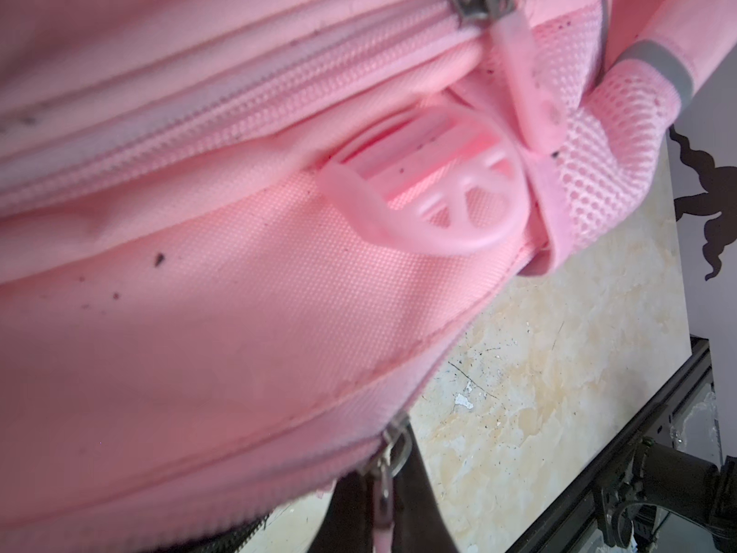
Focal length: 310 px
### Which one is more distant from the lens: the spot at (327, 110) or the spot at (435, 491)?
spot at (435, 491)

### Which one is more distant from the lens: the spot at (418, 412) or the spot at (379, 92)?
spot at (418, 412)

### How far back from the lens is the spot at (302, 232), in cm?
6.9

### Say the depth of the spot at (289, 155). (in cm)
6.4

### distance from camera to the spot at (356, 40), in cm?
6.2

